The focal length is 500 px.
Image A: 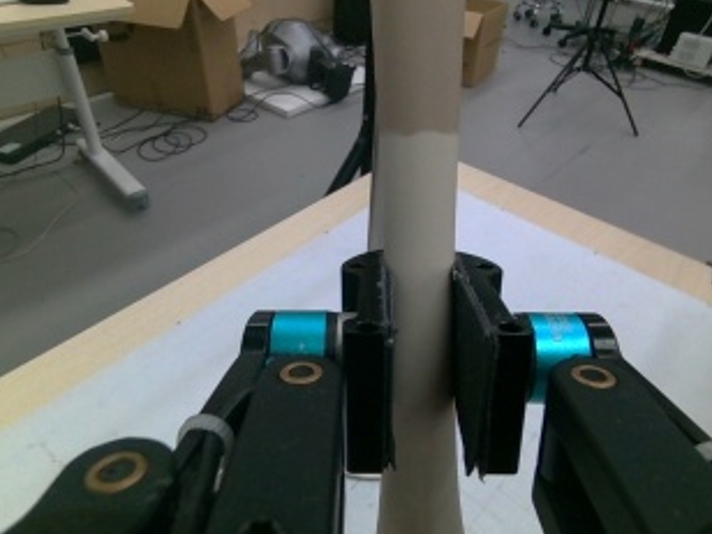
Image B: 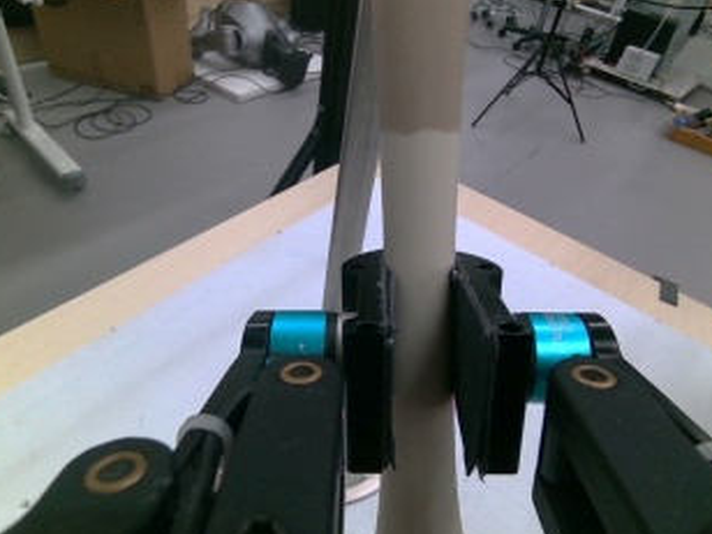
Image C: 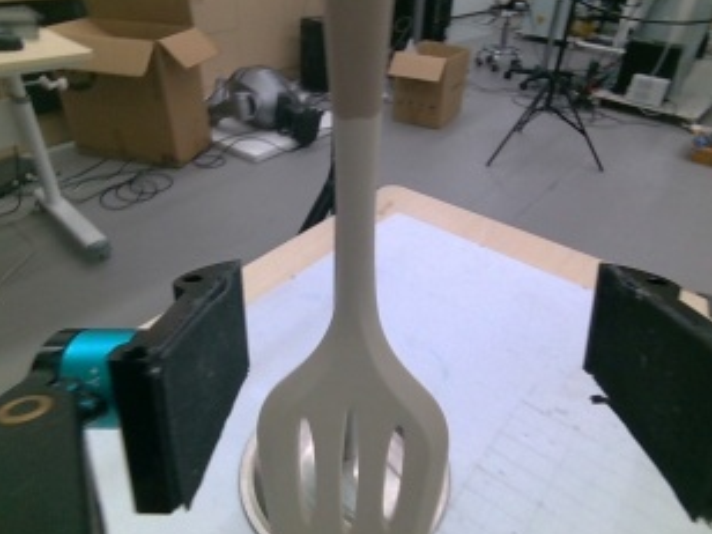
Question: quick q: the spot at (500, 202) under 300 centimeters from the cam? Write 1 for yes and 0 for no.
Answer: 1

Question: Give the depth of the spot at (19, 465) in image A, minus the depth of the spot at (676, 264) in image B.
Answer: -138 centimeters

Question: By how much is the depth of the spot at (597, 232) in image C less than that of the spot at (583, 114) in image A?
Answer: 59 centimeters

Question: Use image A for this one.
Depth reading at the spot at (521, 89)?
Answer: approximately 271 centimeters

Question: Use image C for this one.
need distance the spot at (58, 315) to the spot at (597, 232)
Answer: approximately 185 centimeters

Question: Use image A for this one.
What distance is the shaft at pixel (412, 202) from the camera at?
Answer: approximately 9 centimeters

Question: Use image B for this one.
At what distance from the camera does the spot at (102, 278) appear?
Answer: approximately 135 centimeters

